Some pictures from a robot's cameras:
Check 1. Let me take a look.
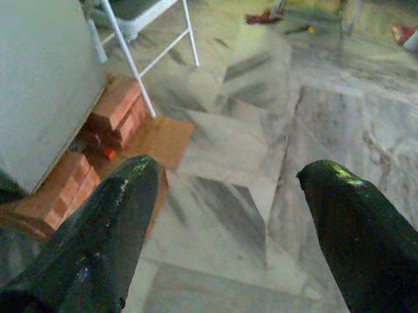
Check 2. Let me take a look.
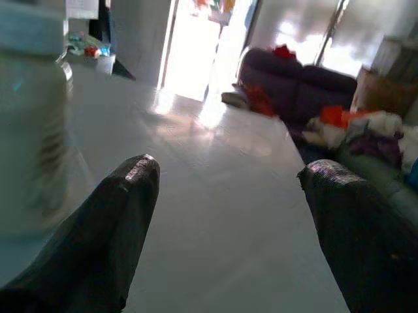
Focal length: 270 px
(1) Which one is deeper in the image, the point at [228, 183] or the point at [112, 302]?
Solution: Between the point at [112, 302] and the point at [228, 183], the object deeper in the scene is the point at [228, 183].
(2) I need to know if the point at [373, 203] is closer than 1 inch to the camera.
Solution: No
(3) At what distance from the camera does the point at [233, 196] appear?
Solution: Along the camera's viewing axis, the point at [233, 196] is 11.7 inches out.
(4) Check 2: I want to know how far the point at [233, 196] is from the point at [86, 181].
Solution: Going straight from the point at [233, 196] to the point at [86, 181] covers 6.0 inches.
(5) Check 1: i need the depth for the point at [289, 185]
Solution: The picture puts the point at [289, 185] at a depth of 38.6 inches.
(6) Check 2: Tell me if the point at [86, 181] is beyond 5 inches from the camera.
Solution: Yes
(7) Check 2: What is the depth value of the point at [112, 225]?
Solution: The distance from the camera to the point at [112, 225] comes out to 2.4 inches.
